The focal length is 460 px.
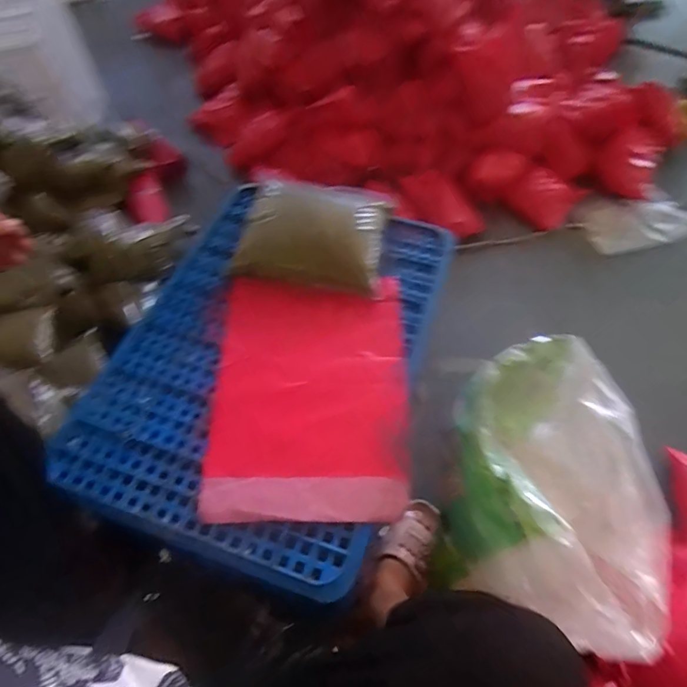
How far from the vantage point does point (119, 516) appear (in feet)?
1.712

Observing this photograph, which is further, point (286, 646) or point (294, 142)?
point (294, 142)

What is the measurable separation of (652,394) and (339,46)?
1446 mm

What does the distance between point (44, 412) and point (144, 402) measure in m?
0.310

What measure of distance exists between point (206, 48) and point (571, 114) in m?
1.154

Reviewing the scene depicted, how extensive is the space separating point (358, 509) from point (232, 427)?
0.611 ft

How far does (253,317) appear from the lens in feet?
2.193

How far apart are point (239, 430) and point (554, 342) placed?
0.423 m

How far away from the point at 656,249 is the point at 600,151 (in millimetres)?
302

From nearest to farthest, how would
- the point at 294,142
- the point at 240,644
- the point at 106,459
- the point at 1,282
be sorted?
the point at 106,459
the point at 240,644
the point at 1,282
the point at 294,142

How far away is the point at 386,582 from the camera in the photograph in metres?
0.665

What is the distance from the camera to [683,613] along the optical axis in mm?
594

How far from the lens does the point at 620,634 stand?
1.437ft

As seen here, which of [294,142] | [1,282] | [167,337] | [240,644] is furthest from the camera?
[294,142]

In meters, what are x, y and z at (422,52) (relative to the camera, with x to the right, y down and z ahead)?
(0.196, -0.728, 1.142)

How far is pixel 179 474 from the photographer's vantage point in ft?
1.796

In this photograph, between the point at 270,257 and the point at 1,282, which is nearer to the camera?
the point at 270,257

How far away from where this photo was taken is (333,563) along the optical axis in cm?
49.6

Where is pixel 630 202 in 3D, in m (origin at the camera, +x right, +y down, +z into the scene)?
(0.776, -0.380, 1.234)

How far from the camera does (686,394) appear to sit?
1455 mm

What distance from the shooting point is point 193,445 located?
0.564 metres

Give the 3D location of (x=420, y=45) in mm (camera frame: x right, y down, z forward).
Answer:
(191, -736, 1130)

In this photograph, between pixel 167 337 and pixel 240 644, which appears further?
pixel 240 644
